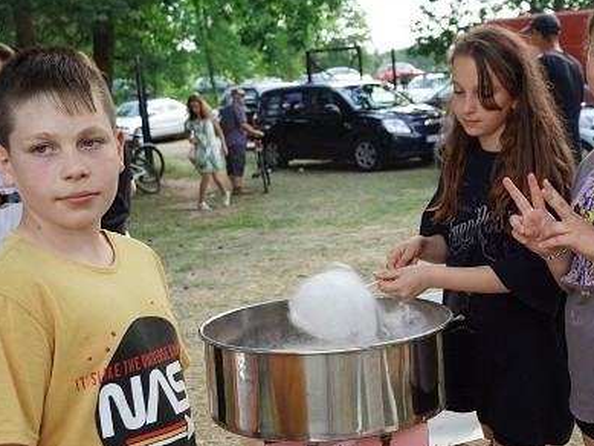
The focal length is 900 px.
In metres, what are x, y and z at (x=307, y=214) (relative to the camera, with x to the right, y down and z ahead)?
(0.16, -0.11, 12.17)

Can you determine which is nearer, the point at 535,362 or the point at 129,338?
the point at 129,338

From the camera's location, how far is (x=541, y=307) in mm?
2173

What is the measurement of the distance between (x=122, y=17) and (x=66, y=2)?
137 cm

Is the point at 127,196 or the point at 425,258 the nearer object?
the point at 425,258

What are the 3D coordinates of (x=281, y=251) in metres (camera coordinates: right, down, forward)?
(-0.15, 0.30, 9.72)

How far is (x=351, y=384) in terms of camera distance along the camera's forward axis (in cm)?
185

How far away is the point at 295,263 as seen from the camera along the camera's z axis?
353 inches

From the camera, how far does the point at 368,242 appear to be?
9588mm

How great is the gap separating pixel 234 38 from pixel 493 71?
37386mm

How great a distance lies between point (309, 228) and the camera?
1105cm

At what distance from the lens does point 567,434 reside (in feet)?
7.66

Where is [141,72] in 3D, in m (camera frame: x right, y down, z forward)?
(-2.98, -2.92, 18.33)

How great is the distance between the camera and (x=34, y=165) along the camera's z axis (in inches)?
56.9

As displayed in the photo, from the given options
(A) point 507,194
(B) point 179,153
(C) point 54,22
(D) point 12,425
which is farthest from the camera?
(B) point 179,153

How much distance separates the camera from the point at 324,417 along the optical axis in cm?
187

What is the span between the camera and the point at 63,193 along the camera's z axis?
1431 millimetres

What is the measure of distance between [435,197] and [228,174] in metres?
13.5

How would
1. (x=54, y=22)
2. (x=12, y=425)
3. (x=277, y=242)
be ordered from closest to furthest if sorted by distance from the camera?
(x=12, y=425) < (x=277, y=242) < (x=54, y=22)

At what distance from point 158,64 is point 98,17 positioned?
23.4ft

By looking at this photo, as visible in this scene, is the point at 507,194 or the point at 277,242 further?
the point at 277,242

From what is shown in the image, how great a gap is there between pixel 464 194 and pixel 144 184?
1378cm

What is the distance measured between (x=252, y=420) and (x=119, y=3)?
11.2 meters
